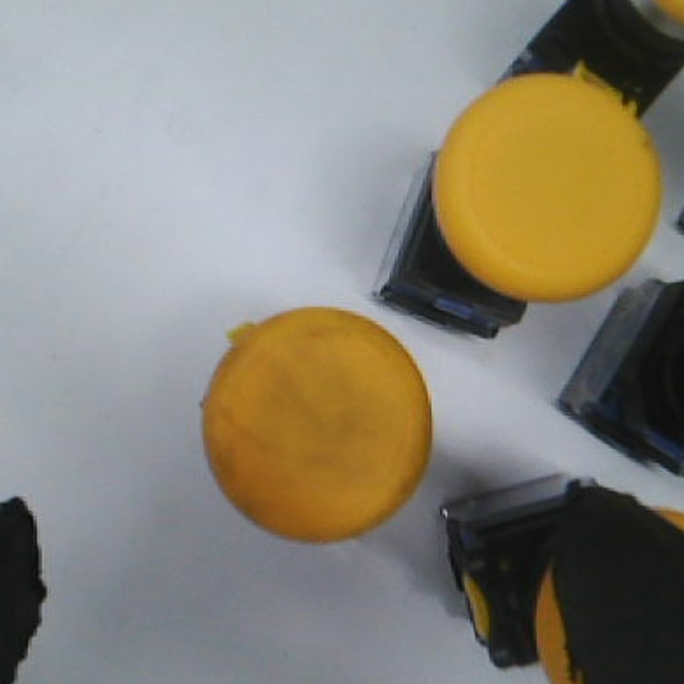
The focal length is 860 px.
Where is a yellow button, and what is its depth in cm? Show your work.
Position in the image: (316, 402)
Endpoints: (317, 309), (317, 541)
Size in the image = 541 − 309 = 232 px
True size ≈ 3.8 cm
Distance from the camera = focal length × true size ÷ size in the image = 860 × 3.8 ÷ 232 = 14.1 cm
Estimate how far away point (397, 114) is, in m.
0.222
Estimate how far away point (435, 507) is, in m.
0.218
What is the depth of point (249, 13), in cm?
22.1
